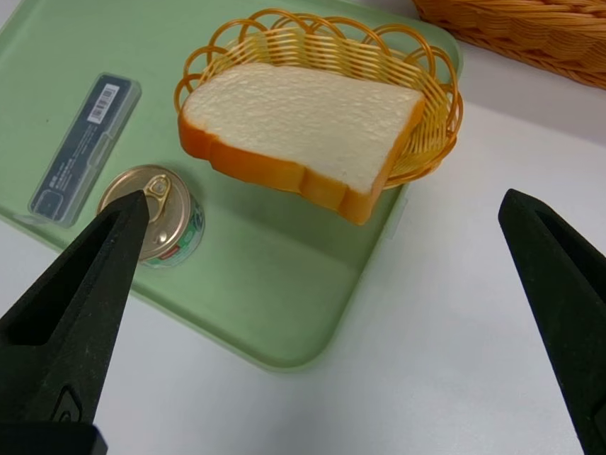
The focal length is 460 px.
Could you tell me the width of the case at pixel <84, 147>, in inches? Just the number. 1.5
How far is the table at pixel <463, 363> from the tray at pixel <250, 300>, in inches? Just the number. 5.4
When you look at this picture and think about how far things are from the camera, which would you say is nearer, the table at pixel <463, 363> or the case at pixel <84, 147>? table
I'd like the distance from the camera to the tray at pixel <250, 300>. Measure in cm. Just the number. 30.7
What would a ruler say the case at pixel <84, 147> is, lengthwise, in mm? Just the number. 128
